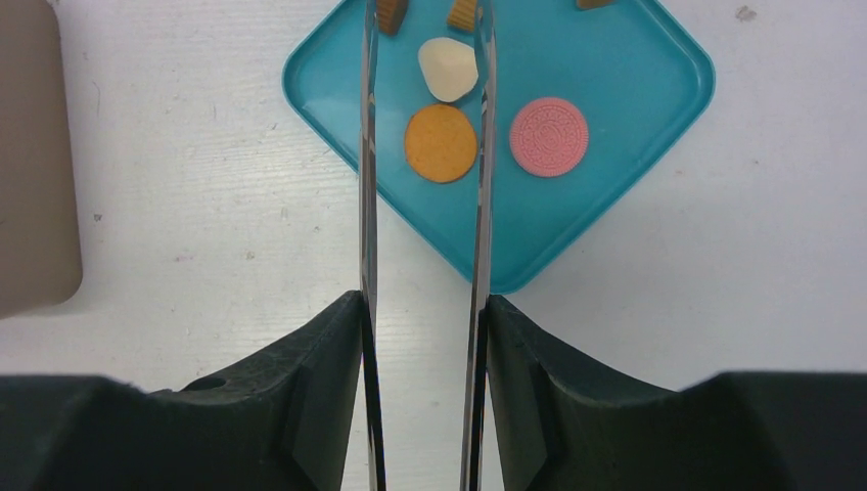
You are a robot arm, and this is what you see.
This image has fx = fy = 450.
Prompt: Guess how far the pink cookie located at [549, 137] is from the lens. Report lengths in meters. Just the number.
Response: 0.253

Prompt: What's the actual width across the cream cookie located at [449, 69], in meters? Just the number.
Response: 0.029

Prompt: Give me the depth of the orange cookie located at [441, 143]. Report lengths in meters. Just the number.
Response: 0.250

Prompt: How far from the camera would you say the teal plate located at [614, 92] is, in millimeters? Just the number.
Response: 256

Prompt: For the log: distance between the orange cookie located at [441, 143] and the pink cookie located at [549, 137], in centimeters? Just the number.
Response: 6.2

